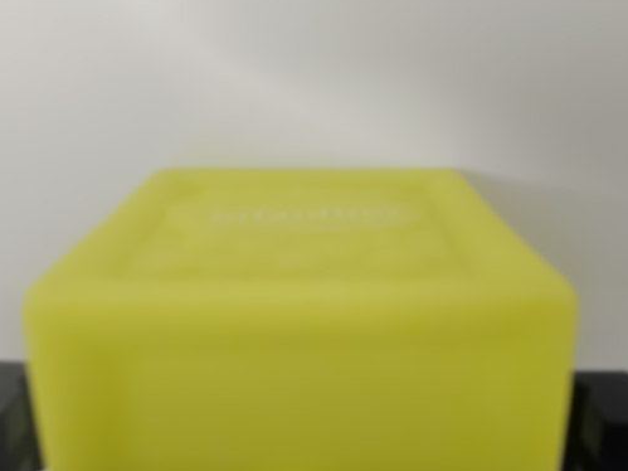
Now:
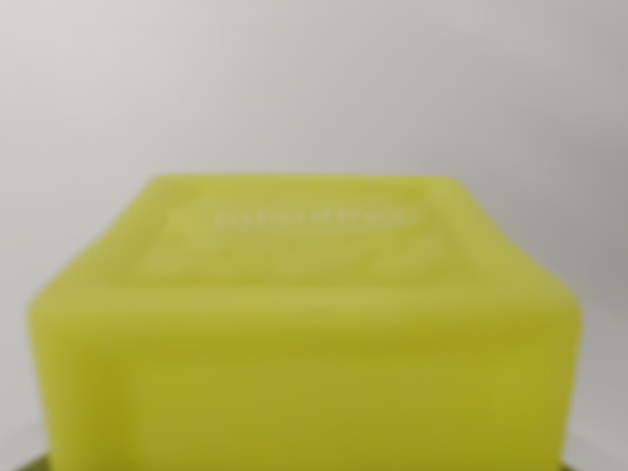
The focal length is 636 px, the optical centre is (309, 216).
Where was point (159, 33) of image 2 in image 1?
out of view
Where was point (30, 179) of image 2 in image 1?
out of view
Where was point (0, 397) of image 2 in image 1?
out of view
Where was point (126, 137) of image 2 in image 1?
out of view
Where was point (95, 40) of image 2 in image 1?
out of view
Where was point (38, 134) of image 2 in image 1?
out of view
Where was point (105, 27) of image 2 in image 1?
out of view
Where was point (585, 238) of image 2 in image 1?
out of view
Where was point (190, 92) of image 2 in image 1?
out of view
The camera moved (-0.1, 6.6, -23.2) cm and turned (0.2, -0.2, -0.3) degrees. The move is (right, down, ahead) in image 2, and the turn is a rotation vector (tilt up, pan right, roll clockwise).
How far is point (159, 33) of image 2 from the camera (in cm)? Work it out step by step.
Same point in image 1: out of view, so can't triangulate
Depth by eye ≈ 33.9 cm
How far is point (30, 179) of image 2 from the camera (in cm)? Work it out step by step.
Same point in image 1: out of view, so can't triangulate
Depth by eye ≈ 36.1 cm
